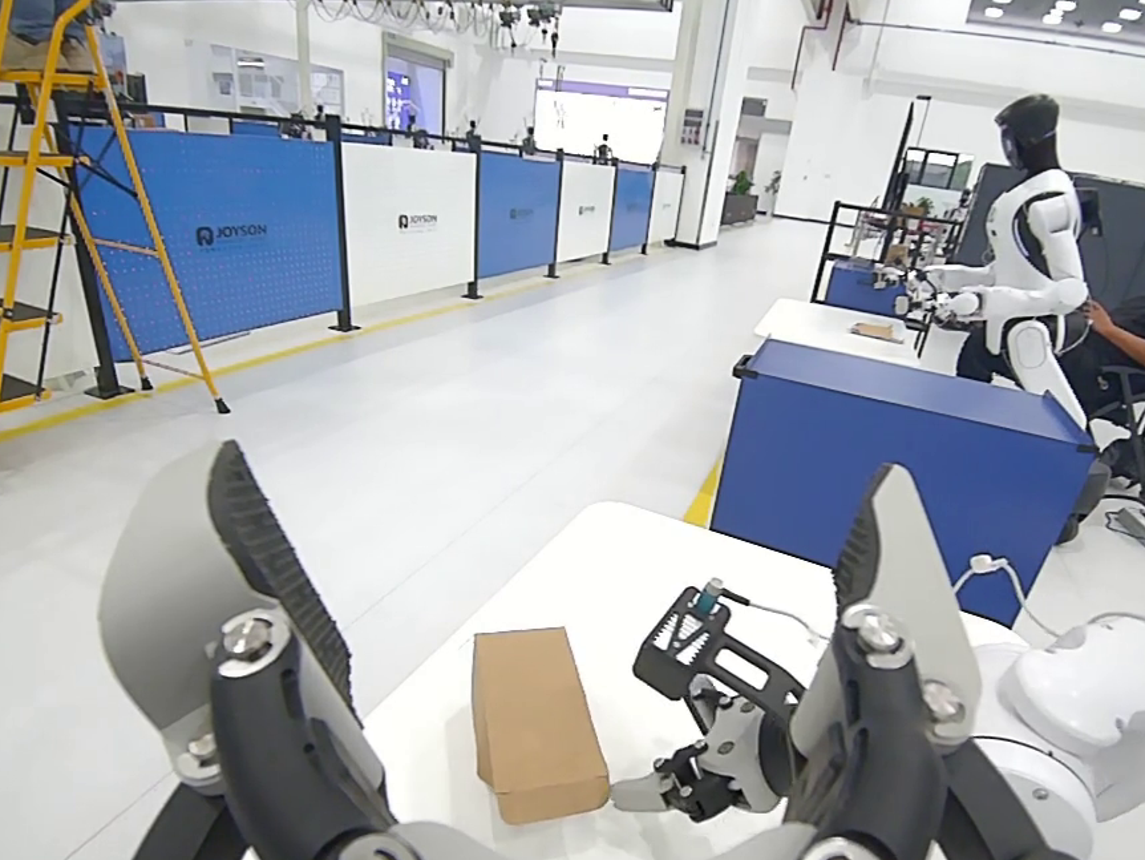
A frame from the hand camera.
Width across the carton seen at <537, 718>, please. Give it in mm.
88 millimetres

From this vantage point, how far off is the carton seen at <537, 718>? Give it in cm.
47.6 centimetres

